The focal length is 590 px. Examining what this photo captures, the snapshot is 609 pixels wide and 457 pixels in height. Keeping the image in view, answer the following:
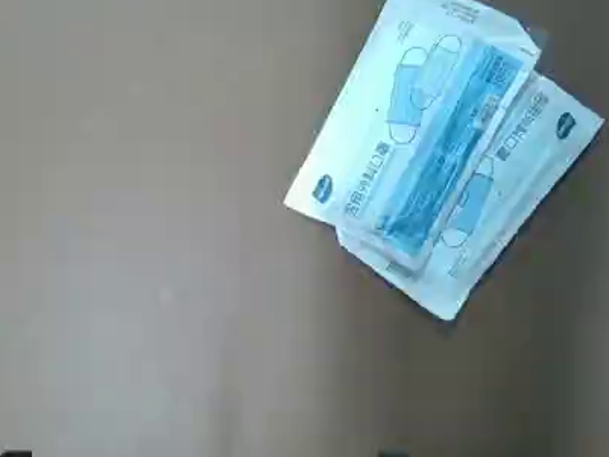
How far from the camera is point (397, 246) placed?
1.910ft

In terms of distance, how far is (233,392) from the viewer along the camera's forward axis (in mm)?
593

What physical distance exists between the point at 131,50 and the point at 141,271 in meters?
0.215

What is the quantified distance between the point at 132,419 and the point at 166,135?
0.960 feet

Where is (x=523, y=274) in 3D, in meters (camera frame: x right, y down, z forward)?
(0.217, 0.047, 0.613)

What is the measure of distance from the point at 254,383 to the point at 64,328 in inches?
7.97

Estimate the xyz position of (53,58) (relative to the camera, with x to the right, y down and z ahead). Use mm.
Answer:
(-244, -165, 561)

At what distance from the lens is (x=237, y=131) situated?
0.580 meters

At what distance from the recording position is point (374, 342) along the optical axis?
1.979ft

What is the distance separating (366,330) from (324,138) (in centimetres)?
19.6

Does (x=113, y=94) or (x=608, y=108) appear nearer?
(x=113, y=94)

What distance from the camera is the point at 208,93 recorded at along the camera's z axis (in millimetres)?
576

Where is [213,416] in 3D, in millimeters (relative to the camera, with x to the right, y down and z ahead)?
(-95, 195, 593)

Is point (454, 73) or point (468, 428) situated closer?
point (454, 73)

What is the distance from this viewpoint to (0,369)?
1.870 feet

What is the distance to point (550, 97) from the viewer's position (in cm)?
60.0

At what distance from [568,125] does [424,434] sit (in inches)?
13.33

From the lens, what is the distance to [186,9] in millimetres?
570

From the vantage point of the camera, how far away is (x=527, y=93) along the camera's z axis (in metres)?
0.595

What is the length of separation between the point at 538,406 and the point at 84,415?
18.54 inches

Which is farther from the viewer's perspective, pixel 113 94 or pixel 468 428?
pixel 468 428
